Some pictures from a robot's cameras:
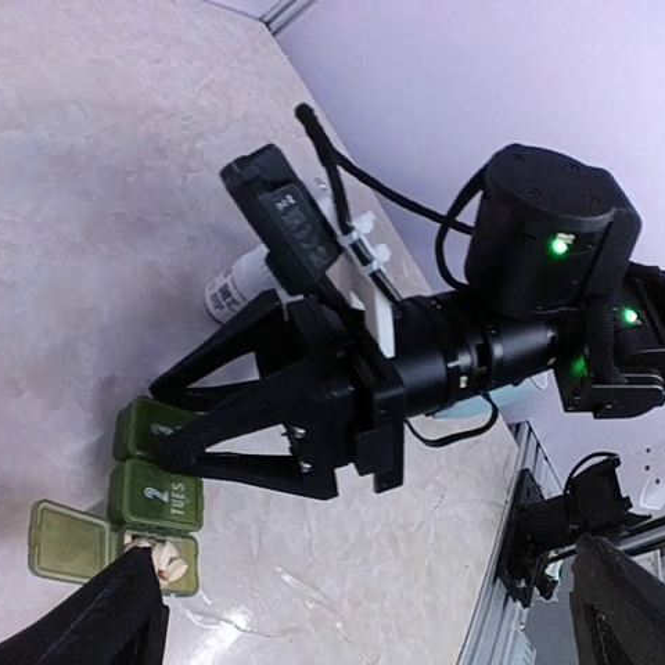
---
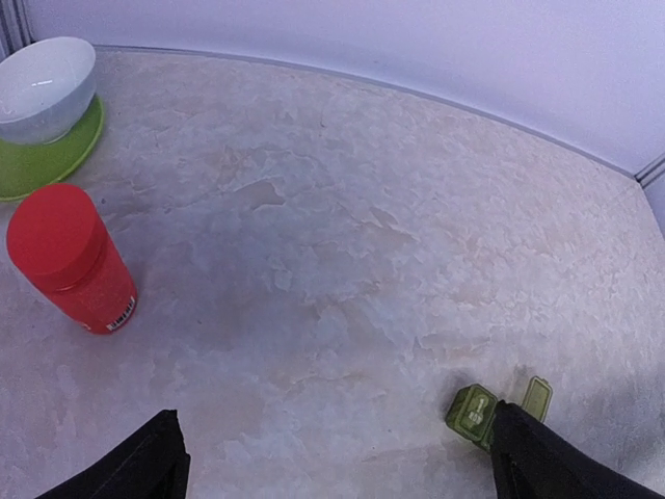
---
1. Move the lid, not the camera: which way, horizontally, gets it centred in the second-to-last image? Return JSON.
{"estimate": "right"}
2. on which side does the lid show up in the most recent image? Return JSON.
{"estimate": "left"}
